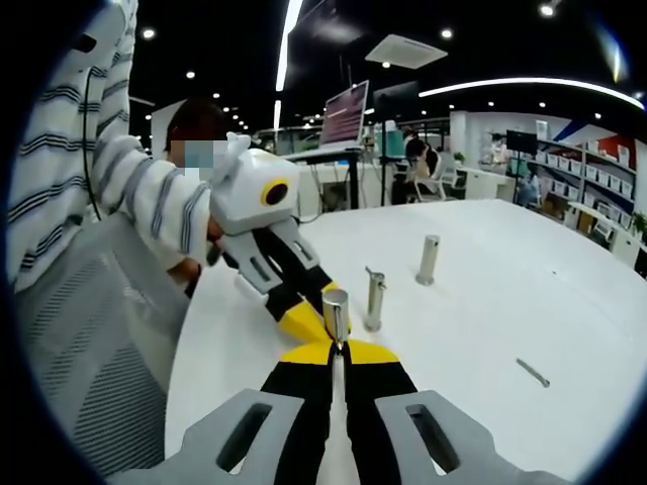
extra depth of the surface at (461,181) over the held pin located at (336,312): 110.8 inches
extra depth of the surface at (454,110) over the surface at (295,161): 148.1 inches
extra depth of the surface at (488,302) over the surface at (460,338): 1.6 inches
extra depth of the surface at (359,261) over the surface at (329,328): 6.9 inches
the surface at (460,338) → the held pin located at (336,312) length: 5.4 inches
